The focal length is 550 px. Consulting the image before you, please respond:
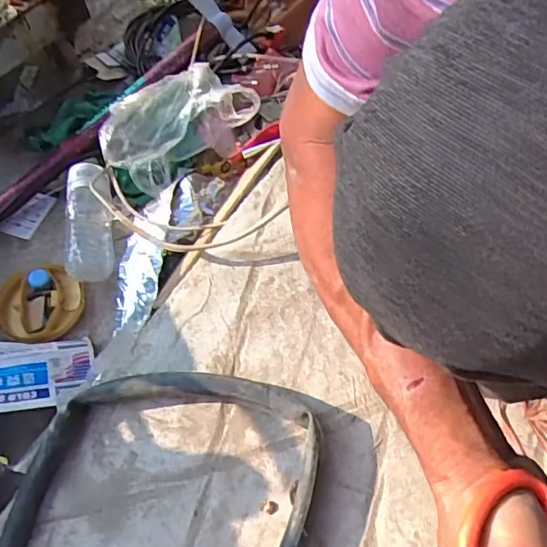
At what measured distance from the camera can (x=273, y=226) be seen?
1.974ft

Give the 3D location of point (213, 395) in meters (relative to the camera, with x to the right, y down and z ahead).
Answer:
(-0.063, 0.128, 0.577)

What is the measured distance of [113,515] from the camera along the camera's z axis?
575mm

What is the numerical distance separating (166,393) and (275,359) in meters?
0.121

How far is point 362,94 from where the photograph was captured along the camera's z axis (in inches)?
11.69

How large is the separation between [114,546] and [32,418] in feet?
0.711

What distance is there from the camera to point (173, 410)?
0.574m

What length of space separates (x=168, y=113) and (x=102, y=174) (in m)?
0.145

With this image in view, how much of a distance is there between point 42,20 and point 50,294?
502 millimetres

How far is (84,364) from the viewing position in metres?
0.746

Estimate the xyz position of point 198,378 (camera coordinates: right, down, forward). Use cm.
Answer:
(-8.0, 11.2, 58.7)

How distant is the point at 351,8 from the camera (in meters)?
0.288

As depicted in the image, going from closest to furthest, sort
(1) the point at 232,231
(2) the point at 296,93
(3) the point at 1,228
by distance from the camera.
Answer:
(2) the point at 296,93, (1) the point at 232,231, (3) the point at 1,228

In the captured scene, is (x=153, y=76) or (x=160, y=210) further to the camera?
(x=153, y=76)

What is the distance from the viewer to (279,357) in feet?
1.904

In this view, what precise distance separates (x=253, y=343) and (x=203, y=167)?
413 mm

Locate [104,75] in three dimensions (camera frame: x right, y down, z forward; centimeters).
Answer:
(-32.3, -37.8, 105.7)

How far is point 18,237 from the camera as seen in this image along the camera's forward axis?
893mm

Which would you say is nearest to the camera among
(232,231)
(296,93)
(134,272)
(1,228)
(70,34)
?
(296,93)

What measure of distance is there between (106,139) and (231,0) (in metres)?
0.464

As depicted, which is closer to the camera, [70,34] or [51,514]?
[51,514]

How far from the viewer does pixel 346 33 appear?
0.293 m

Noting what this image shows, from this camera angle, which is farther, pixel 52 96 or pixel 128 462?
pixel 52 96
